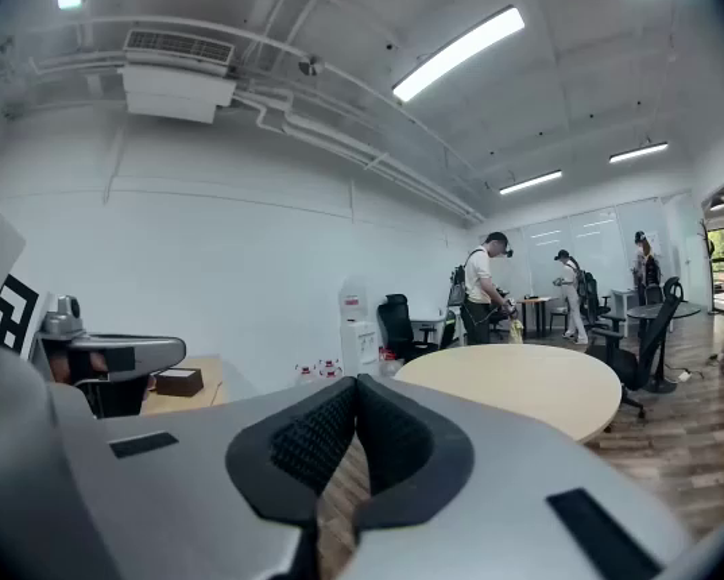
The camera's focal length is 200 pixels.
How far is the spot at x=209, y=317 from me, looking through this camera (meters)? Roughly is fine. Answer: 1.6 meters
I'd like the distance from the camera to the spot at x=210, y=242. Use meters. Roughly is fine. Answer: 1.6 meters
Determine the distance from the spot at x=460, y=104 to the spot at x=210, y=242. Use meters. Roughly is fine. Answer: 4.1 meters
For my depth test, please say which of the spot at x=232, y=219 and the spot at x=379, y=325 is the farther object. Answer: the spot at x=379, y=325
Which sits in front relative to the camera, the spot at x=237, y=375 or the spot at x=460, y=104? Answer: the spot at x=237, y=375
How far is the spot at x=318, y=337 to the spot at x=232, y=219 (meters)? Roughly is fine. Answer: 1.6 meters
